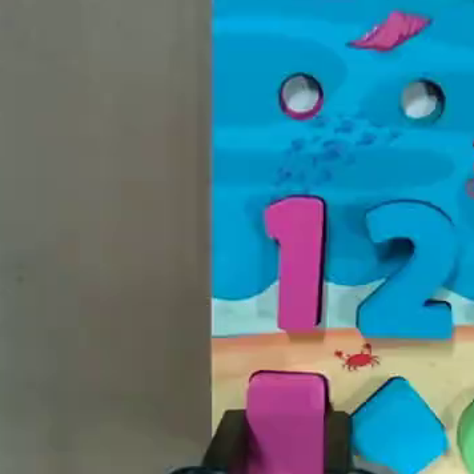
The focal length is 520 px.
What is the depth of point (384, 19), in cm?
13.2
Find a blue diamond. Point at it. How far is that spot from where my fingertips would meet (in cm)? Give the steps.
Where the fingertips would meet: at (287, 438), depth ≈ 15.6 cm
Blue diamond: at (398, 428), depth ≈ 15.2 cm
Ahead = object depth − fingertip depth = 15.2 − 15.6 = -0.4 cm
Right of the fingertips ≈ 3.3 cm
Down from the fingertips ≈ -0.4 cm
Total distance = √(ahead² + right² + down²) = √((-0.4)² + 3.3² + (-0.4)²) = 3.3 cm
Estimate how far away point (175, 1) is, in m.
0.139
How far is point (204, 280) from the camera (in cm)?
15.6
